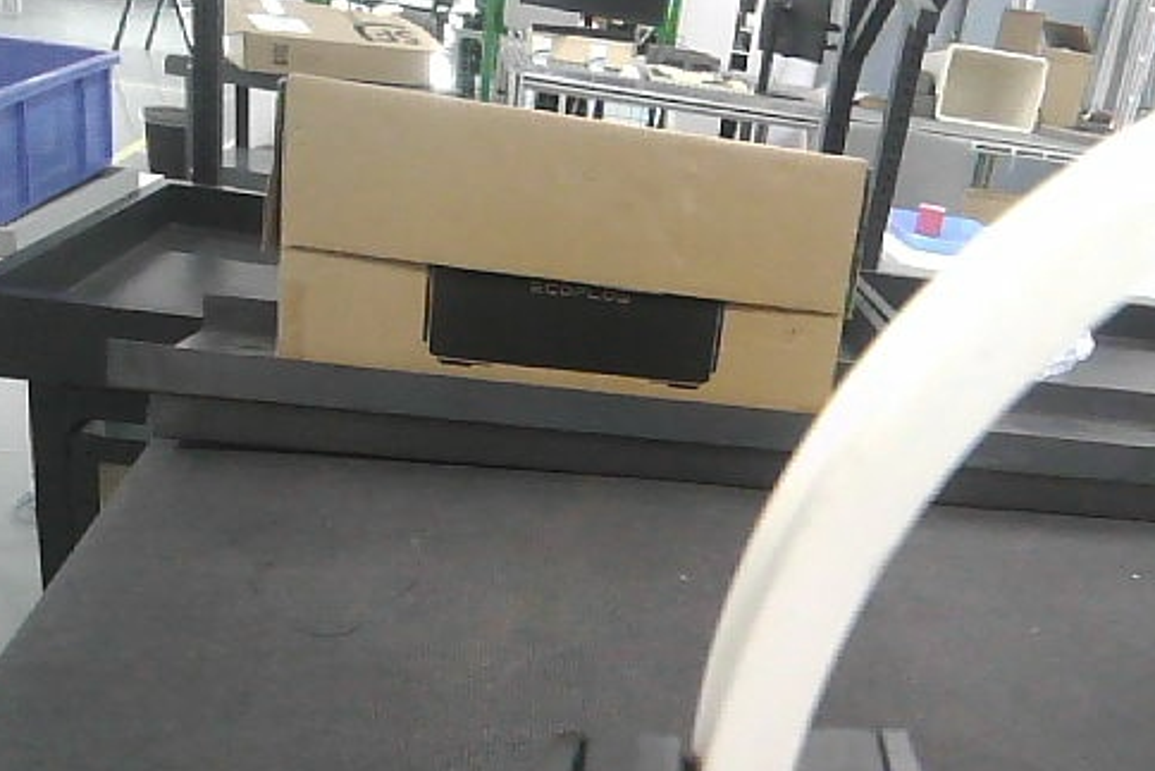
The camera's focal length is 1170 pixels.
<question>Is the width of the cardboard box near <557, 251> above 0.4 m?</question>
<answer>no</answer>
<question>Next, the distance between the cardboard box near <557, 251> and the blue crate near <44, 120>. Roughly is fine.</question>
<answer>approx. 0.91 m</answer>
<question>Report the longest visible dimension of the cardboard box near <557, 251>. Roughly is fine.</question>
<answer>approx. 0.45 m</answer>
<question>At what distance from the camera does the cardboard box near <557, 251> appear? Roughly is fine.</question>
<answer>approx. 0.93 m</answer>
<question>Let me know the depth of the blue crate near <44, 120>. Roughly is fine.</question>
<answer>approx. 1.45 m</answer>
